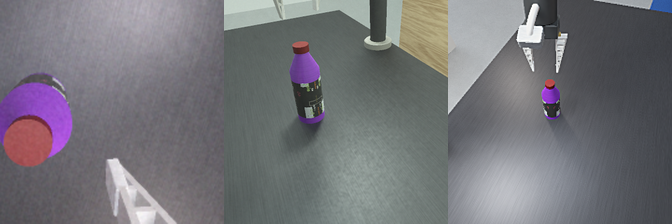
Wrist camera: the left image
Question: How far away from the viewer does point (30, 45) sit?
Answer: 33.3 centimetres

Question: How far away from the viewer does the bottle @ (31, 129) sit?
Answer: 18.6 centimetres

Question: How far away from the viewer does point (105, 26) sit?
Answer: 34.3 centimetres

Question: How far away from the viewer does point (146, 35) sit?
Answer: 35.3 centimetres

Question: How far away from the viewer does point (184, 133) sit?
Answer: 38.4 centimetres

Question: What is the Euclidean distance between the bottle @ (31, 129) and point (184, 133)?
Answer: 24.1 centimetres

